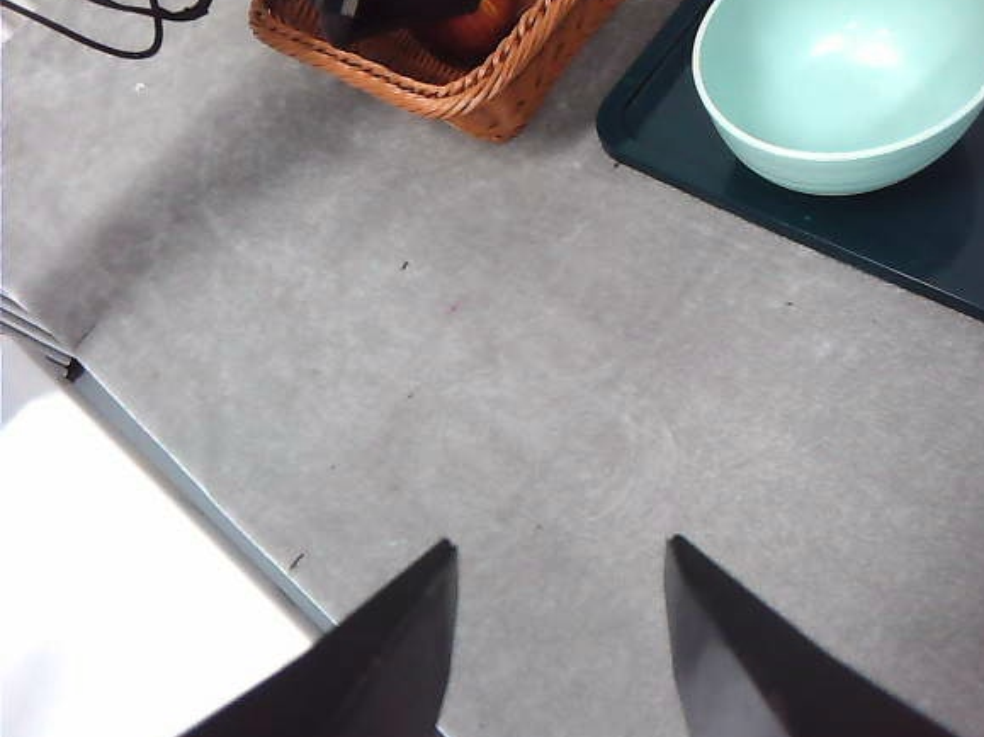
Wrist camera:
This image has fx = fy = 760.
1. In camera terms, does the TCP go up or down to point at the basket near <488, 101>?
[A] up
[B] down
[A] up
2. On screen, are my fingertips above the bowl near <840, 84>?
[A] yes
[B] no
[B] no
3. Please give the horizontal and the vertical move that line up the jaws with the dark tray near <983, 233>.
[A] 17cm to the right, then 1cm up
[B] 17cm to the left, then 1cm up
[A] 17cm to the right, then 1cm up
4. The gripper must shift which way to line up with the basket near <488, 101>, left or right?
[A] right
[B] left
[B] left
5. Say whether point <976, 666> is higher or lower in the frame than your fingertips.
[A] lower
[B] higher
[A] lower
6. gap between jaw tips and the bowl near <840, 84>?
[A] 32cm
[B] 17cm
[A] 32cm
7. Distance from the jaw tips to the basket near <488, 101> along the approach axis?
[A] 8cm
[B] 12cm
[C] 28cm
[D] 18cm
[C] 28cm
